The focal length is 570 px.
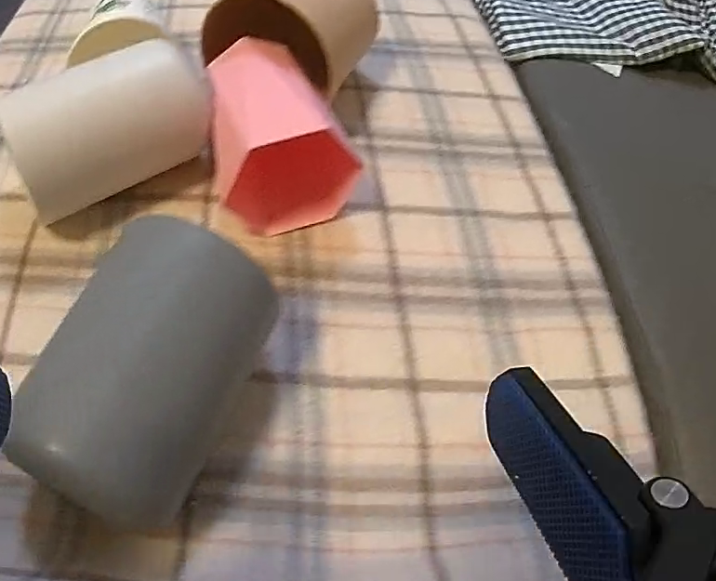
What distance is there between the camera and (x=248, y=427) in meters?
0.23

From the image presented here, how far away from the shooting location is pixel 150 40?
26.3 cm

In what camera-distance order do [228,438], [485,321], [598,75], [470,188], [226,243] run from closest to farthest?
[226,243]
[228,438]
[485,321]
[470,188]
[598,75]

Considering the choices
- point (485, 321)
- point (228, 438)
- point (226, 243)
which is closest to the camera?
point (226, 243)

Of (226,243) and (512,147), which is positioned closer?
(226,243)

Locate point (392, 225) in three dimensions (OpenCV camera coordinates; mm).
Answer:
(18, -33, 297)

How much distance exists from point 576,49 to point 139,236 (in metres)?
0.80

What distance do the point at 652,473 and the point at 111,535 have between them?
233 mm

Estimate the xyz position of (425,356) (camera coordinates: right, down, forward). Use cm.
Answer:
(3.1, 3.0, 25.7)

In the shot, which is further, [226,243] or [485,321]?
[485,321]

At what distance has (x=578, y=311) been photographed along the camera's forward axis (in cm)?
28.0

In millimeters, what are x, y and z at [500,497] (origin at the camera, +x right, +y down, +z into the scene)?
(61, 87, 223)

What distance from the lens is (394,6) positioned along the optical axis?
428 mm

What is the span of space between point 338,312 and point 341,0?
0.18m

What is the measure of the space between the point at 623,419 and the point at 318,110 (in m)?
0.21

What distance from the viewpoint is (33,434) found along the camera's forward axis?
0.493 ft

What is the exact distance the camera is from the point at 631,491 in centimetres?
7.8

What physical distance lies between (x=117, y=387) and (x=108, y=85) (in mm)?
157

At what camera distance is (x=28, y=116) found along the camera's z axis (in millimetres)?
220

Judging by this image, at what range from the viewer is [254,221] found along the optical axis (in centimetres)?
27.6

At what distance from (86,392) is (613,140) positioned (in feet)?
2.33

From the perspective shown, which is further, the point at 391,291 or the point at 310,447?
the point at 391,291

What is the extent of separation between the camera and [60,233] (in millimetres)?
267
